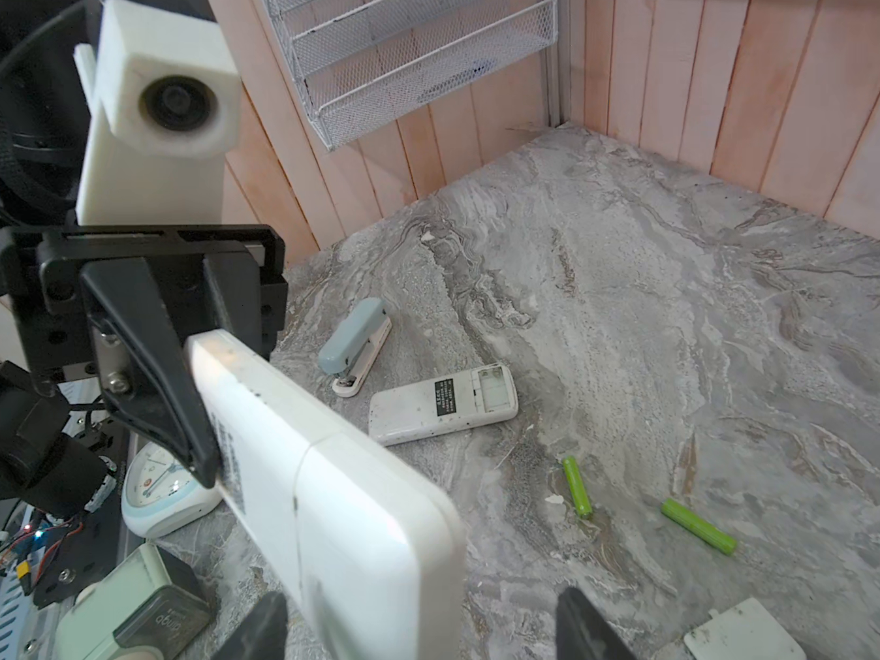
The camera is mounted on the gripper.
To move the white battery cover located at (745, 651) onto the spot where the white remote control located at (411, 408) is, which way and how far in camera left/right, up/down and forward/back?
Options: 18.3 cm to the left; 10.7 cm up; 15.6 cm forward | 18.3 cm to the right; 10.7 cm up; 15.6 cm forward | 18.3 cm to the right; 10.7 cm down; 15.6 cm forward | 18.3 cm to the left; 10.7 cm down; 15.6 cm forward
18.3 cm to the left; 10.7 cm up; 15.6 cm forward
one word, left or right: which side of the stapler is the white battery cover located at (745, 651) on in the picture?
Options: right | left
right
Which direction in the image, down or up, should the stapler be moved toward the white battery cover located at (745, 651)?
Options: down | up
down
i need to know: does the stapler go farther from the camera or closer to the camera when it's moved to the white battery cover located at (745, 651)?
Options: closer | farther
closer
